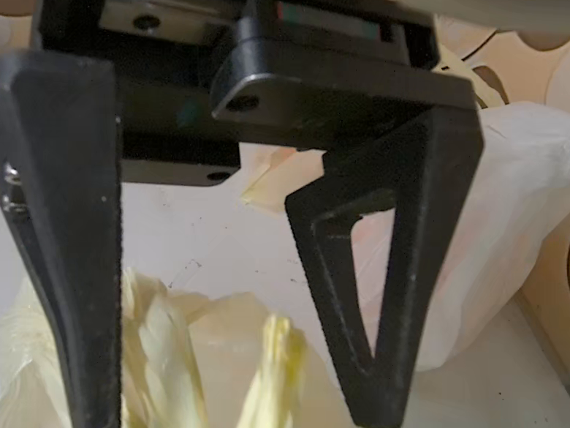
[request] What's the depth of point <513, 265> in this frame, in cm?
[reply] In this image, the depth of point <513, 265> is roughly 48.6 centimeters.
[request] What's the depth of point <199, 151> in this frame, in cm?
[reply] In this image, the depth of point <199, 151> is roughly 14.4 centimeters.
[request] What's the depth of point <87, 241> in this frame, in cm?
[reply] In this image, the depth of point <87, 241> is roughly 9.0 centimeters.
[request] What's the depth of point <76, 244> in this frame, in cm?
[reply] In this image, the depth of point <76, 244> is roughly 8.9 centimeters.
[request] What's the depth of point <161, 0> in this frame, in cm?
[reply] In this image, the depth of point <161, 0> is roughly 10.1 centimeters.
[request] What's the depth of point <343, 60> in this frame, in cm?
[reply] In this image, the depth of point <343, 60> is roughly 12.1 centimeters.
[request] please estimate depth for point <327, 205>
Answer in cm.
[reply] The image puts point <327, 205> at a depth of 16.1 centimeters.
